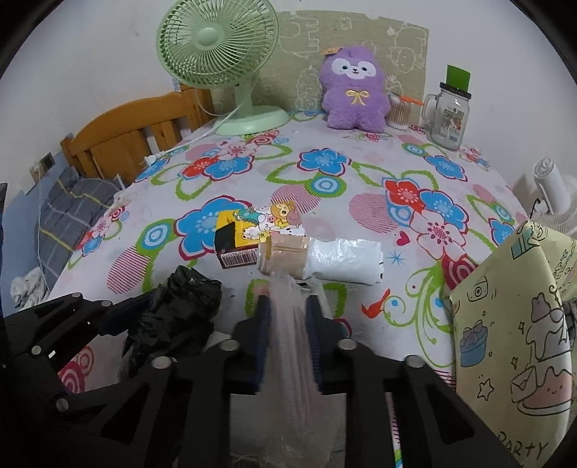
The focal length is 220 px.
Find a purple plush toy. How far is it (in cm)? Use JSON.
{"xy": [351, 77], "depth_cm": 32.6}
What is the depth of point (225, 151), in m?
0.346
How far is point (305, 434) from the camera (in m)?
0.076
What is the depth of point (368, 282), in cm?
15.9
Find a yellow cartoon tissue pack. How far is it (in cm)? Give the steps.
Pixel: (241, 229)
Edges: (214, 241), (303, 227)
Size in pixels = √((303 - 214)² + (241 - 227)²) = 90 px
Physical size ≈ 7.3 cm
Distance = focal length · physical size / size in pixels = 220 · 7.3 / 90 = 17.8 cm
